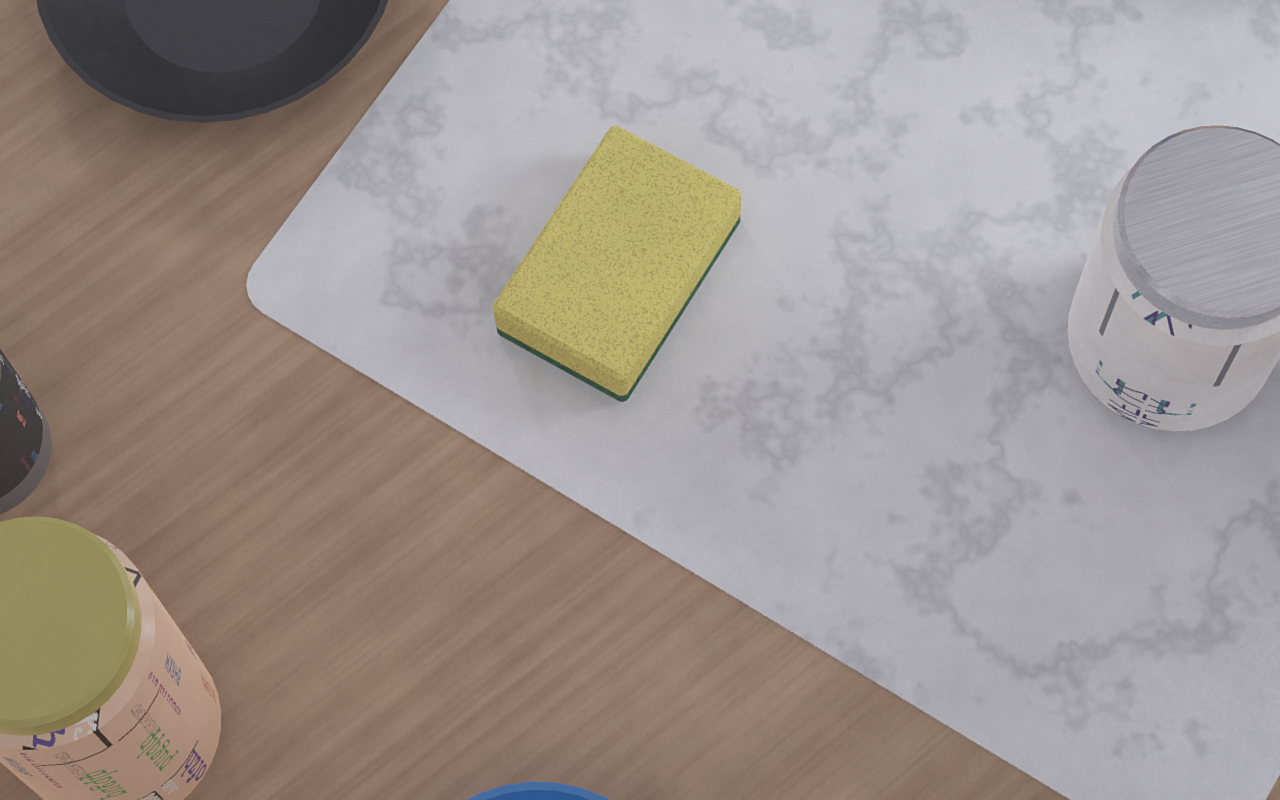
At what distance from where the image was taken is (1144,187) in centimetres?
91.4

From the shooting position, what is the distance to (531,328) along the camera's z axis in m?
0.996

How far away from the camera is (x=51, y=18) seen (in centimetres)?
105.1

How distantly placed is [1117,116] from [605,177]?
211 mm

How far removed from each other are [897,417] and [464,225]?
18.9 cm

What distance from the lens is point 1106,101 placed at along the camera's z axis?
1.054 m

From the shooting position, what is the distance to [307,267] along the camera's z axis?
1.035 meters

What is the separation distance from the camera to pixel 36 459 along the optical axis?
0.994 m

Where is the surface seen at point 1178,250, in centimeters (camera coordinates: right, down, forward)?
(18.8, -5.2, 90.5)

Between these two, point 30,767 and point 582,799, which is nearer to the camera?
point 30,767

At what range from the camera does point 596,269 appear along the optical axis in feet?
3.291

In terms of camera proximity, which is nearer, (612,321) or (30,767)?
(30,767)

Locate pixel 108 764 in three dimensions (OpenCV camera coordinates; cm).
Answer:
(-17.9, 12.2, 87.3)

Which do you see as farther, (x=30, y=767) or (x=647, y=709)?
(x=647, y=709)

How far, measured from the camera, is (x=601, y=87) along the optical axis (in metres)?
1.060

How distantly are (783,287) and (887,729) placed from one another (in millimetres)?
182

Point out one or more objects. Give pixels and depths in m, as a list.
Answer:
- sponge (618, 263): 1.004 m

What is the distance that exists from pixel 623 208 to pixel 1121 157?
0.204m
